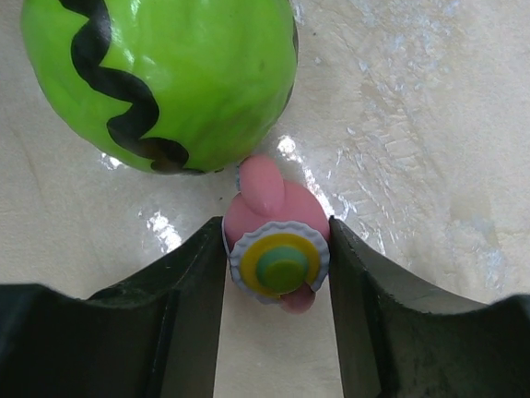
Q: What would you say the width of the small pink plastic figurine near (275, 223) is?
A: ~0.039 m
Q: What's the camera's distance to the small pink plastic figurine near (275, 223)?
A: ~0.116 m
